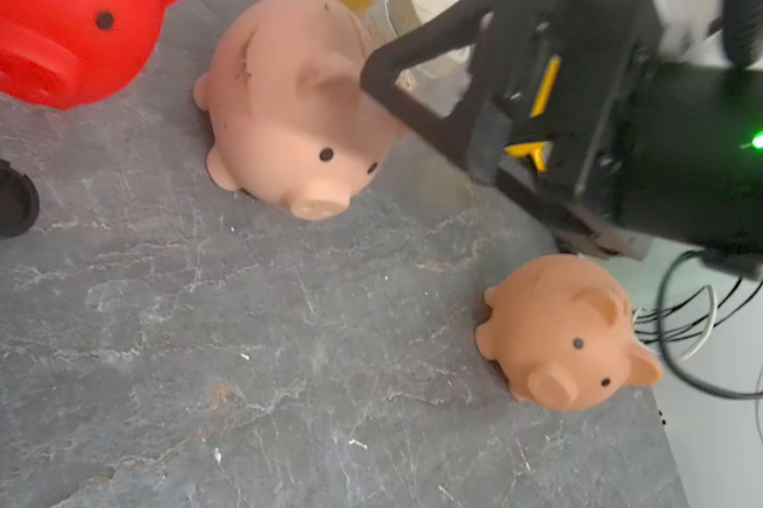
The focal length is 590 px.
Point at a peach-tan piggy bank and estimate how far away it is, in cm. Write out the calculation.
Pixel: (567, 333)
Opposite edges: (499, 368), (630, 304)
Size in the image = sqrt((630 - 499)^2 + (368 - 304)^2) = 146 px
Physical size: about 10.3 cm
Depth = focal length * physical size / size in the image = 590 * 10.3 / 146 = 41.6 cm
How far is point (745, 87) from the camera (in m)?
0.180
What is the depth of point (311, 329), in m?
0.363
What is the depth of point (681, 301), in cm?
73.2
